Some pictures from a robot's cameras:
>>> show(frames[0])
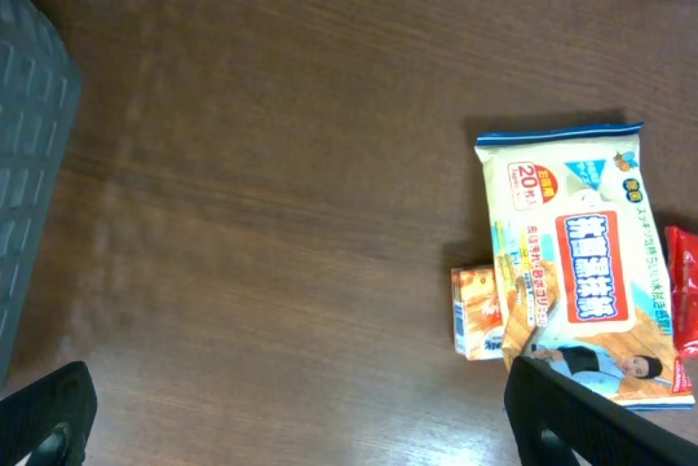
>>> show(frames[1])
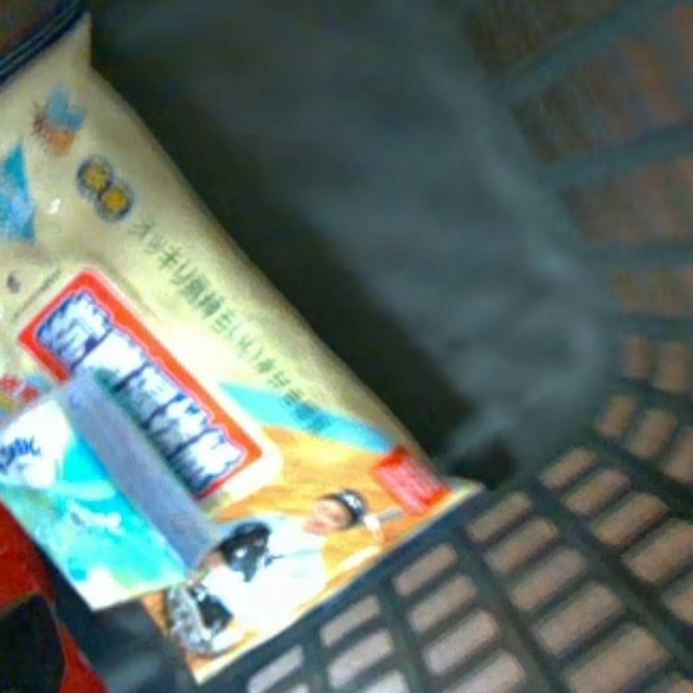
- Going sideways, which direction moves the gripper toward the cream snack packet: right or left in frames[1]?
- left
